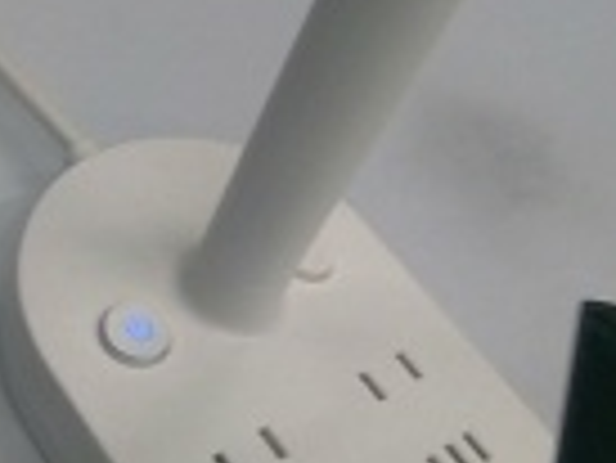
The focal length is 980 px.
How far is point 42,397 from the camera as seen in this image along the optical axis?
0.674 feet

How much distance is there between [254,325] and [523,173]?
0.159 m

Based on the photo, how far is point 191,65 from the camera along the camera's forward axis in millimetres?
323

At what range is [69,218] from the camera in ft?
0.741

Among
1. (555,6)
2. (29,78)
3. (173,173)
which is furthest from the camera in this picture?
(555,6)

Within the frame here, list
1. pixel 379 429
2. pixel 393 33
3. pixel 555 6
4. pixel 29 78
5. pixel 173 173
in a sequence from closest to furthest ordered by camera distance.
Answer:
pixel 393 33 → pixel 379 429 → pixel 173 173 → pixel 29 78 → pixel 555 6

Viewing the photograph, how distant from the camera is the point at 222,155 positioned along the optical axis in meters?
0.258

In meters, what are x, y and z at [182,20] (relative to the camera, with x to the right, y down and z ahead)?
(-0.044, -0.072, 0.335)

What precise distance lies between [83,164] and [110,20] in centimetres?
10.0

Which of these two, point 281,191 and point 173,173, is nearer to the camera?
point 281,191

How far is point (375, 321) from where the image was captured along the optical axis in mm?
241

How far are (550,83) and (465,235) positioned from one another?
0.100 m

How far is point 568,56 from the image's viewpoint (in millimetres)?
407

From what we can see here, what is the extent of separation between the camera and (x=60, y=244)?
0.220 meters

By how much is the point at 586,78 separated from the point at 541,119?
0.040 m

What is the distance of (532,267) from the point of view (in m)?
0.322

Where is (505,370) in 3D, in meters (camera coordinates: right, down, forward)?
(0.055, 0.040, 0.289)

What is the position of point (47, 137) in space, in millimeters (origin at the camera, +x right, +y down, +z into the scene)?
(-76, -28, 279)

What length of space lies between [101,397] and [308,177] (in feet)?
0.206

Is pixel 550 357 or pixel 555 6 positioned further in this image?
pixel 555 6

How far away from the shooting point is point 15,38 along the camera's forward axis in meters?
0.300

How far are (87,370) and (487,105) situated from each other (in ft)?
0.693

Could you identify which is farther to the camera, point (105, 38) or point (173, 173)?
point (105, 38)
